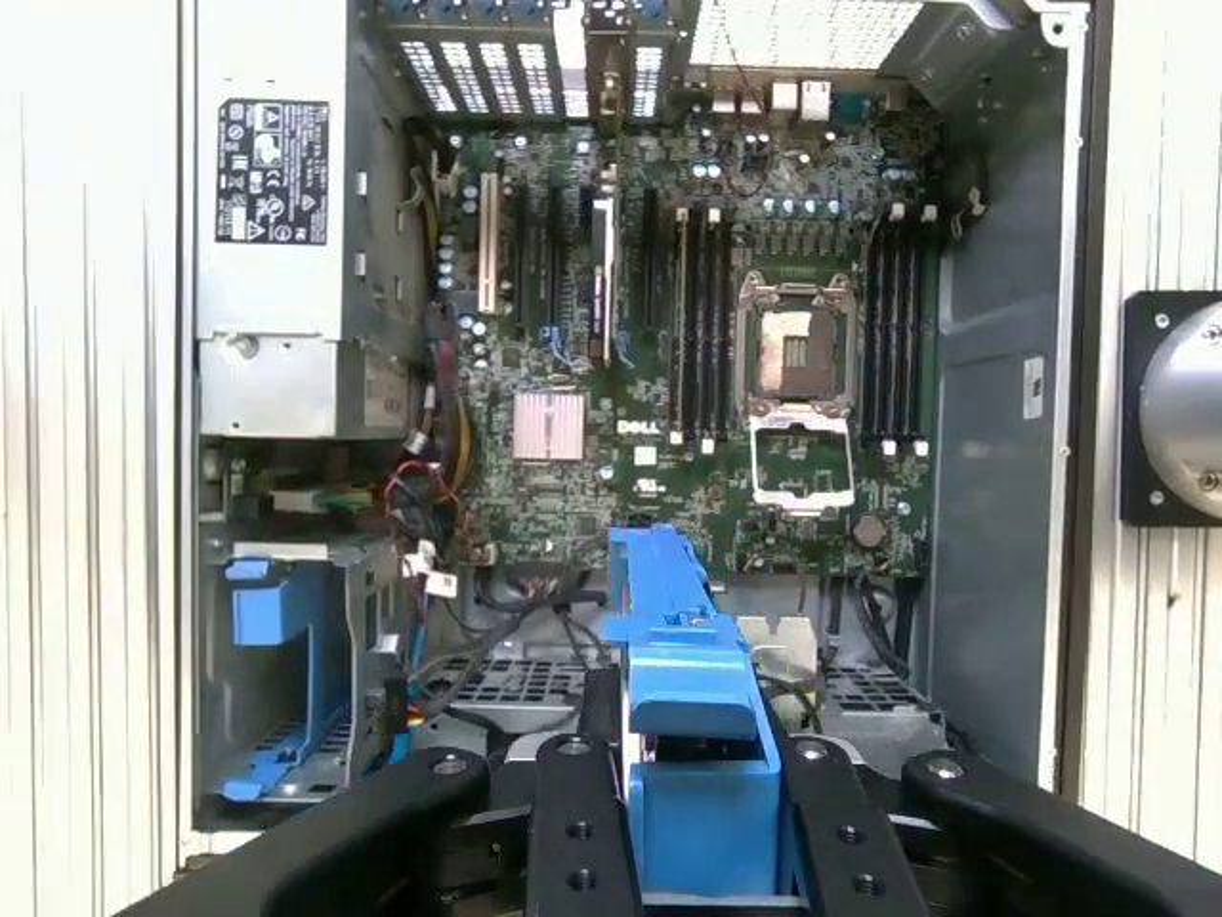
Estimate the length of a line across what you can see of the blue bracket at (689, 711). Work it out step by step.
Real size ≈ 2.1 cm
Edges: (628, 721), (762, 701)
Size in pixels = √((762 - 628)² + (721 - 701)²) = 135 px
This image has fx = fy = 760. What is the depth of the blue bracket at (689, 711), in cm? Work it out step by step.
Depth = focal length · real size / size in pixels = 760 · 2.1 / 135 = 11.8 cm
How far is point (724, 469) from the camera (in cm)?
49.2
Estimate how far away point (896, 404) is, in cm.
48.8
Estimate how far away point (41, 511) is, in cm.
52.4
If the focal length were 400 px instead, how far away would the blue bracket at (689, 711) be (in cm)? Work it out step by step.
Depth = focal length · real size / size in pixels = 400 · 2.1 / 135 = 6.2 cm
